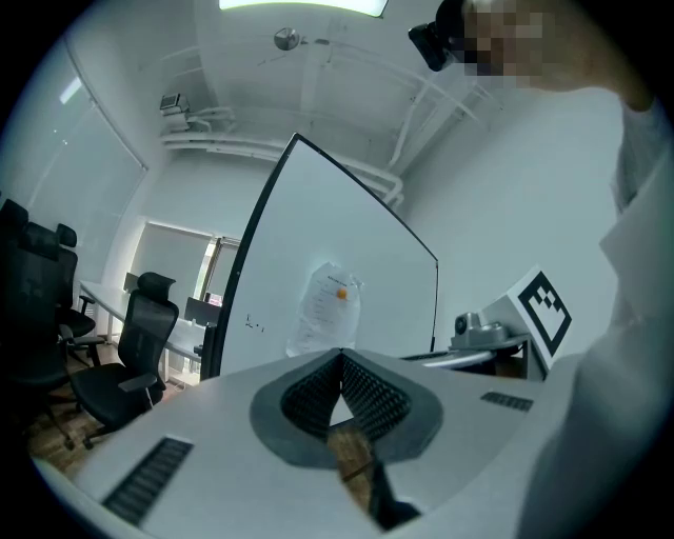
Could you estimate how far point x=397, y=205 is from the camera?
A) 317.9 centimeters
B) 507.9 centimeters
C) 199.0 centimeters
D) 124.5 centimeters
C) 199.0 centimeters
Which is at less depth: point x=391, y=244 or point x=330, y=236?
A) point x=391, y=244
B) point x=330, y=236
B) point x=330, y=236
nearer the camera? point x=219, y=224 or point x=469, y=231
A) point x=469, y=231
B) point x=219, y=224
A) point x=469, y=231
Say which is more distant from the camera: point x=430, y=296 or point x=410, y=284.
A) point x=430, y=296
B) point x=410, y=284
A) point x=430, y=296
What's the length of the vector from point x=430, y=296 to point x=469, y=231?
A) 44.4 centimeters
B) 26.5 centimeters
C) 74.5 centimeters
C) 74.5 centimeters
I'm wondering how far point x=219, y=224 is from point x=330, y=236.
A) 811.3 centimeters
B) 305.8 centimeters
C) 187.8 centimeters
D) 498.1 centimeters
C) 187.8 centimeters
